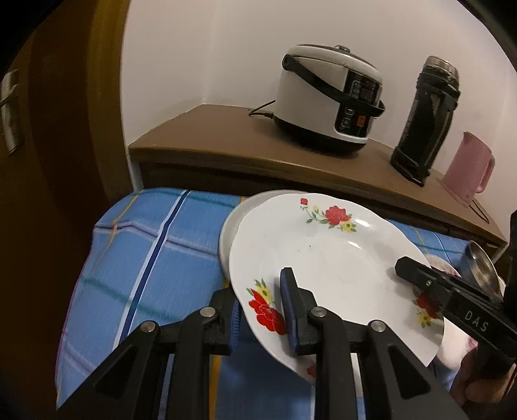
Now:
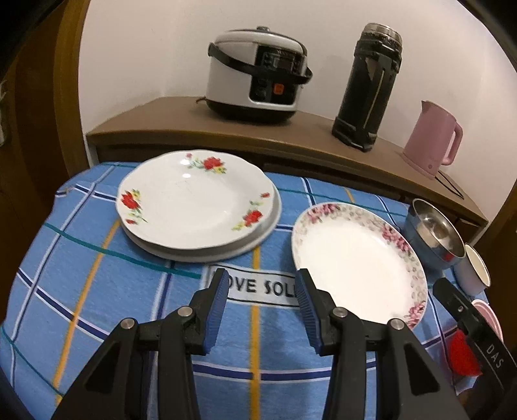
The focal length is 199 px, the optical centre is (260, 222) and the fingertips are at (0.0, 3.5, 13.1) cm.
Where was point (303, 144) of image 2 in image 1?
[384, 185]
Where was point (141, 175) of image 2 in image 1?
[253, 229]
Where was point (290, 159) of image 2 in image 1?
[369, 198]
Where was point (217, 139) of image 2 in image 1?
[308, 174]
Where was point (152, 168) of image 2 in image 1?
[263, 219]
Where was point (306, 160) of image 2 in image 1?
[382, 199]
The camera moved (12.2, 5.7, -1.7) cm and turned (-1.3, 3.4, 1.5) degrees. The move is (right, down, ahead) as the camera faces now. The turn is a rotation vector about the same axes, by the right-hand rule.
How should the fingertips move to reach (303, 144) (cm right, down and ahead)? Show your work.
In image 1: (384, 185)
Lens distortion: too large to triangulate
Depth ≈ 32.2 cm
Right of the camera ≈ 7.6 cm
Down from the camera ≈ -13.5 cm
Offset = (right, down, depth) - fingertips = (7.6, -13.5, 32.2) - (0.0, 3.5, 13.1) = (7.6, -17.0, 19.1) cm
Between the fingers? no
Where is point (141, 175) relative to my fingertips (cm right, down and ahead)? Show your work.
In image 1: (253, 229)
Lens distortion: too large to triangulate
Depth ≈ 20.7 cm
Right of the camera ≈ -14.5 cm
Down from the camera ≈ -5.7 cm
Offset = (right, down, depth) - fingertips = (-14.5, -5.7, 20.7) - (0.0, 3.5, 13.1) = (-14.5, -9.2, 7.6) cm
Between the fingers? no
